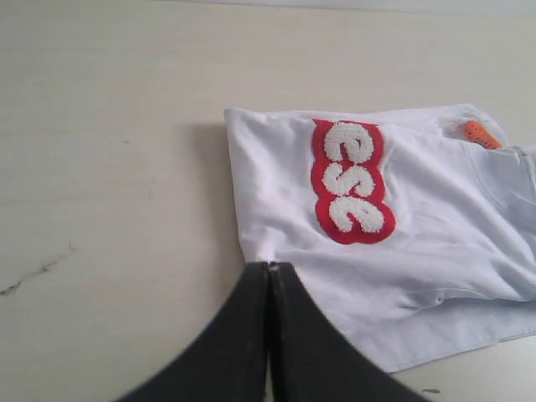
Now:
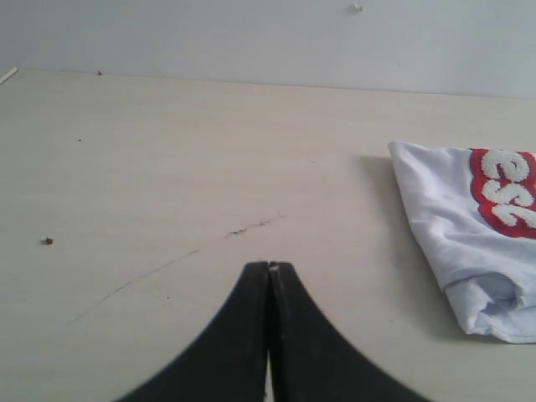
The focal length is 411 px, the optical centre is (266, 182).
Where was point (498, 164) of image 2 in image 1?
[342, 143]
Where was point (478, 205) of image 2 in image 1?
[317, 200]
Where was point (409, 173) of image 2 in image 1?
[244, 163]
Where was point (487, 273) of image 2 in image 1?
hidden
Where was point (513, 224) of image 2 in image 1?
[349, 229]
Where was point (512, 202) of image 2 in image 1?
[352, 192]
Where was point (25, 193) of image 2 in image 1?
out of view
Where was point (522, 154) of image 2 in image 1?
[368, 128]
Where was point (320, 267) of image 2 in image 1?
[122, 329]
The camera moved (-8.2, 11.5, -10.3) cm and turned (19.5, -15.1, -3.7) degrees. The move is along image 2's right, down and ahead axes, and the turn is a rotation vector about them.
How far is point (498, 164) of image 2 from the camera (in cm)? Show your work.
Match in image 1: (342, 143)
Lens distortion: small
Corrected for the turn = (342, 143) rotated by (-19.5, 15.1, 3.7) degrees = (466, 298)
Parallax in y = 298 − 164 = 134 px
Pixels from centre = 298 − 182 = 116 px
Depth = (focal length × move down − pixels from centre × move ahead) / parallax = (411 × 11.5 − 116 × (-10.3)) / 134 = (4726.5 − (-1194.8)) / 134 = 5921.3 / 134 = 44.2 cm
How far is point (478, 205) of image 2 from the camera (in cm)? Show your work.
Match in image 1: (317, 200)
Lens distortion: small
Corrected for the turn = (317, 200) rotated by (-19.5, 15.1, 3.7) degrees = (437, 364)
Parallax in y = 364 − 205 = 159 px
Pixels from centre = 364 − 182 = 182 px
Depth = (focal length × move down − pixels from centre × move ahead) / parallax = (411 × 11.5 − 182 × (-10.3)) / 159 = (4726.5 − (-1874.6)) / 159 = 6601.1 / 159 = 41.5 cm
